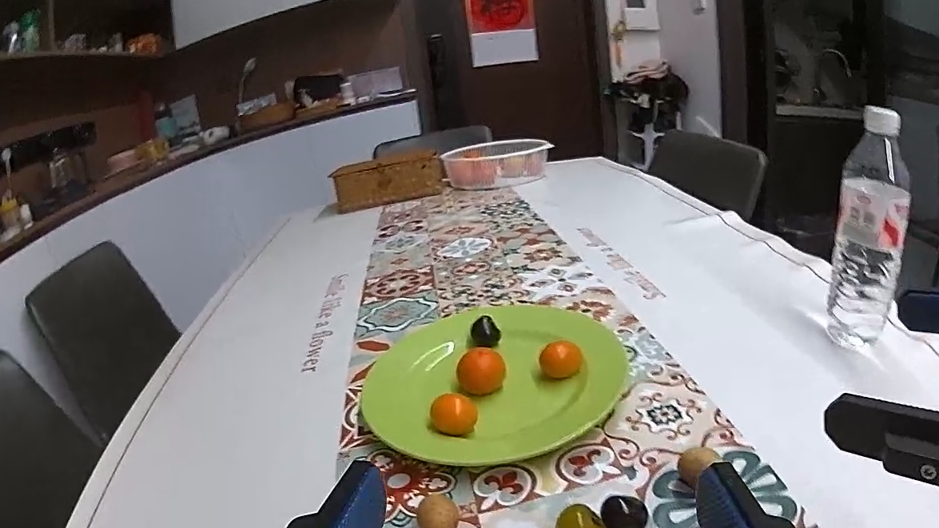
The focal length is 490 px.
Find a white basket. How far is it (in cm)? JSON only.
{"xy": [491, 164], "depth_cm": 103.2}
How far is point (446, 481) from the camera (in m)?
0.32
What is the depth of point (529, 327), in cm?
46.5
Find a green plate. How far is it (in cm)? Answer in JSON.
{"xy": [535, 414], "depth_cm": 36.7}
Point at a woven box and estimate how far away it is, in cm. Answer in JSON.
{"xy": [411, 176], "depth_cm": 104.9}
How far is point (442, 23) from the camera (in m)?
2.04
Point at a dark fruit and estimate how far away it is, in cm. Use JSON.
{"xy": [624, 514], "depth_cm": 25.6}
